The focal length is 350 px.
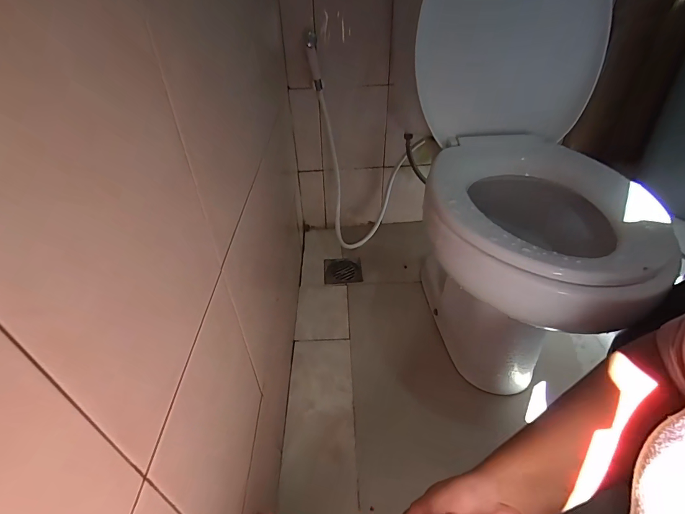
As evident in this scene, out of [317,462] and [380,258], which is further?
[380,258]

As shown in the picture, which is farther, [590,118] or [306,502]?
[590,118]

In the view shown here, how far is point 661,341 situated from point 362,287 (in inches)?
29.48

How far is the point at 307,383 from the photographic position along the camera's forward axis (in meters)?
0.776

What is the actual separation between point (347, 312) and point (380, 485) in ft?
1.413

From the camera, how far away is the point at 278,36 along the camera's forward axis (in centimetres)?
82.7

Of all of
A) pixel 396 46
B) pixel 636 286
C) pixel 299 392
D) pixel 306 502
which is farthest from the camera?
pixel 396 46

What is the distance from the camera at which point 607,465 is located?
29.3 centimetres

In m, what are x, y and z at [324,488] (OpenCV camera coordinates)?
(-0.032, 0.408, 0.616)

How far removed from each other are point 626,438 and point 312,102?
3.242ft

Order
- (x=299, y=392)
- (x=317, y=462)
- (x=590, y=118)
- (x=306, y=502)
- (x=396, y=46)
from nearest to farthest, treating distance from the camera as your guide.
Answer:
(x=306, y=502), (x=317, y=462), (x=299, y=392), (x=396, y=46), (x=590, y=118)

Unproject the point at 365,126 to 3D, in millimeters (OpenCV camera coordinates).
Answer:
(72, -411, 1106)

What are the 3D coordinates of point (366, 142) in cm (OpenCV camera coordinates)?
(7.7, -36.9, 112.7)

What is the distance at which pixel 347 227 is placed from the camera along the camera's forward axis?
51.04 inches

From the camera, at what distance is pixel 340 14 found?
853 millimetres

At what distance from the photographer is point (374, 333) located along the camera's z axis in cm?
91.1

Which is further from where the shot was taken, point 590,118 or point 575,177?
point 590,118

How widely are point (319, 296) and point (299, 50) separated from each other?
64.8cm

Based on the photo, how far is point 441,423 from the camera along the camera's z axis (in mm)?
670

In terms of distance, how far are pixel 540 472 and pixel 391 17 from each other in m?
0.917

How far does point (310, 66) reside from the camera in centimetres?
91.5

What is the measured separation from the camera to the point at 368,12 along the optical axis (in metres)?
0.826

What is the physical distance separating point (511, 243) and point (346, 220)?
837mm
